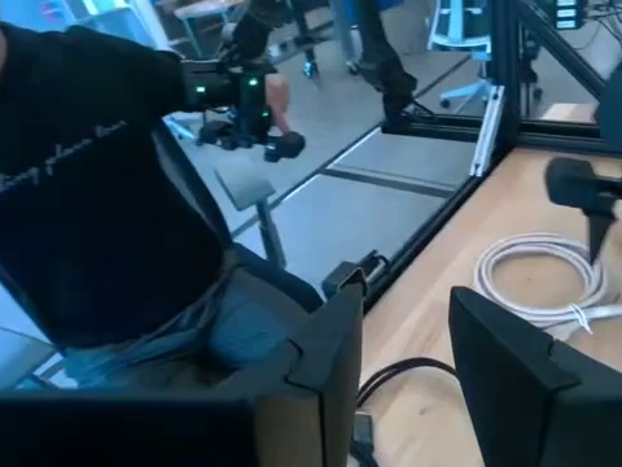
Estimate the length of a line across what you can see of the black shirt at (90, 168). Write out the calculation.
Actual size ≈ 55.3 cm
Edges: (90, 31), (90, 347)
Apparent size = 347 - 31 = 316 px
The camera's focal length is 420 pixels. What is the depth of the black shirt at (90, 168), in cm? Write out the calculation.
Distance from the camera = focal length * actual size / apparent size = 420 * 55.3 / 316 = 73.5 cm
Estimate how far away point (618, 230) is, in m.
0.511
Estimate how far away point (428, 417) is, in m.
0.376
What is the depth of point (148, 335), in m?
0.808
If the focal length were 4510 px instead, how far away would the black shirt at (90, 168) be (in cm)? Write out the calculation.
Distance from the camera = focal length * actual size / apparent size = 4510 * 55.3 / 316 = 789.2 cm
